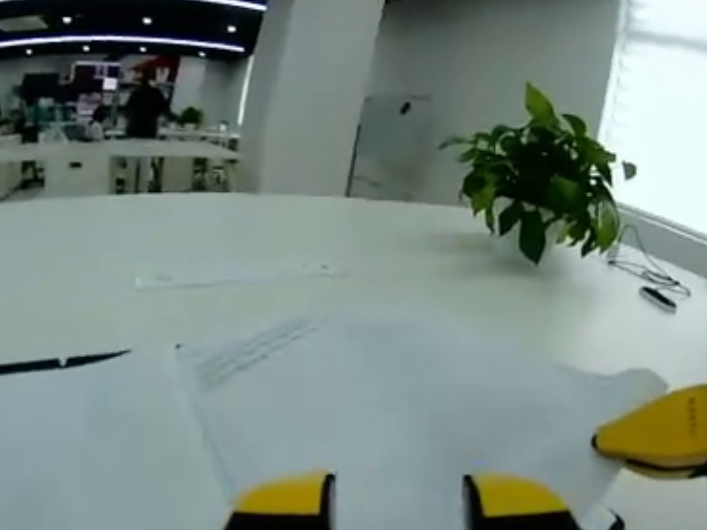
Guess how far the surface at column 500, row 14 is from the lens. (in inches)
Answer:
The surface at column 500, row 14 sits about 103.9 inches away.
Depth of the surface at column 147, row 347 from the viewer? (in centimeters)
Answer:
It's about 30.8 centimeters away.
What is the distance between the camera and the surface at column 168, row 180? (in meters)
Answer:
Depth: 4.506 meters.
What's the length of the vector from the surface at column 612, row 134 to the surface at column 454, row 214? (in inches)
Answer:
It comes to 61.6 inches.
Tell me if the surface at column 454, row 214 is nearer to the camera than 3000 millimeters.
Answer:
yes
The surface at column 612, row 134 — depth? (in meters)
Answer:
That's 2.005 meters.
